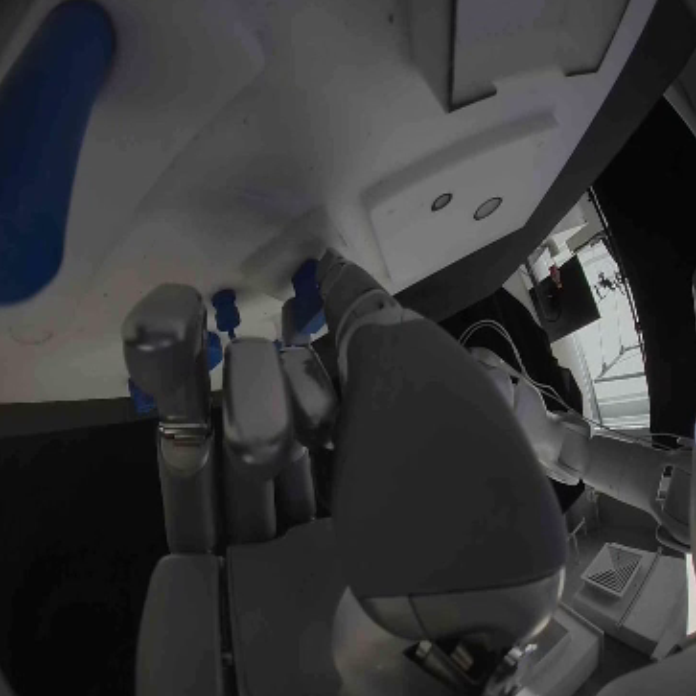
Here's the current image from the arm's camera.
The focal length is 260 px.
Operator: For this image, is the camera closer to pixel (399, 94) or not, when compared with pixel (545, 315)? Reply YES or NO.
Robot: YES.
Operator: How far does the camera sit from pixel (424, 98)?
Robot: 7.6 cm.
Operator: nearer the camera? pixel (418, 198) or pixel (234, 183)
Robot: Pixel (234, 183).
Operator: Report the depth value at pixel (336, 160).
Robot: 9.0 cm.
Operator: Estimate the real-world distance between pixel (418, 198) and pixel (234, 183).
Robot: 8.9 cm.
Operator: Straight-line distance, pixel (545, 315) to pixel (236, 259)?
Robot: 184.6 cm.
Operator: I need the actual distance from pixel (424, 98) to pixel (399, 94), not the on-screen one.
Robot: 1.1 cm.
